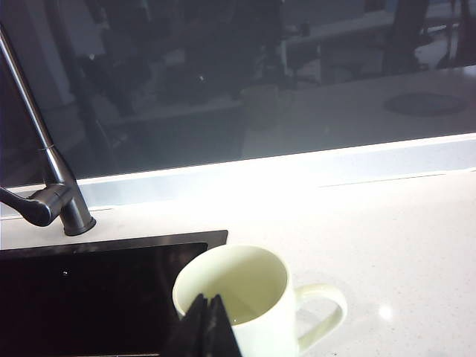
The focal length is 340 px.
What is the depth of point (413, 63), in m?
0.481
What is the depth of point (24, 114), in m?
0.474
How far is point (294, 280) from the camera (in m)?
0.370
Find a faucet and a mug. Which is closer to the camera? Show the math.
Faucet: pixel (60, 198), depth ≈ 48.9 cm
Mug: pixel (250, 277), depth ≈ 28.9 cm
Depths: 28.9 < 48.9
Answer: mug
